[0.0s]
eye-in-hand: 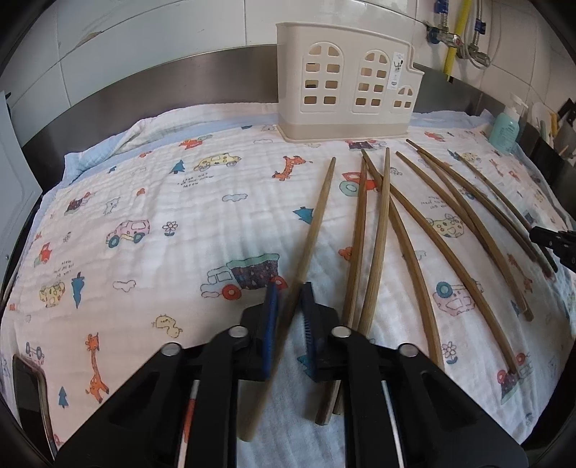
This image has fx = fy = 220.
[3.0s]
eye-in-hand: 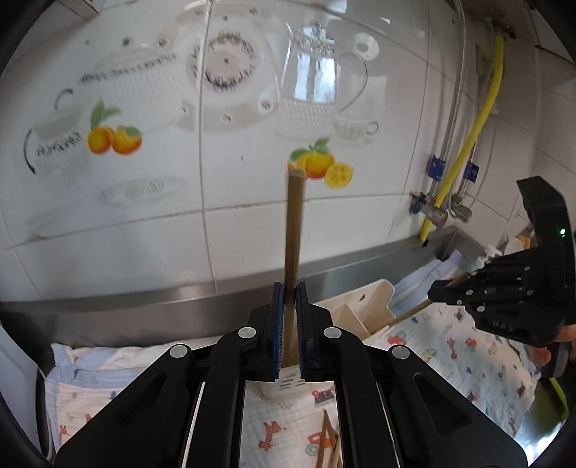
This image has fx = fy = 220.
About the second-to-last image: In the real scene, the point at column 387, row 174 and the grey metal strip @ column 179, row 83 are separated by 12.1 in, point to point.
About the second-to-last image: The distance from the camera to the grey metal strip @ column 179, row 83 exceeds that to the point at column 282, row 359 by 5.4 in.
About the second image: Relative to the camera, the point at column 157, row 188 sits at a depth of 7.9 in.
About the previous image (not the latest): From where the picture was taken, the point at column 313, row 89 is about 7.8 in away.
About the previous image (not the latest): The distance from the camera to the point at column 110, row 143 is 9.6 in.
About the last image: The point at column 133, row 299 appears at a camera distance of 9.4 in.
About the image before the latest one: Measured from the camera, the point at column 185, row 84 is 9.7 in away.
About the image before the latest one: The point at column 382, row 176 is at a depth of 7.9 in.
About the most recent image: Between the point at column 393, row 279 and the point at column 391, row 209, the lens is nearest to the point at column 391, row 209.
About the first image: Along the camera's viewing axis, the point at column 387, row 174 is 7.8 in out.
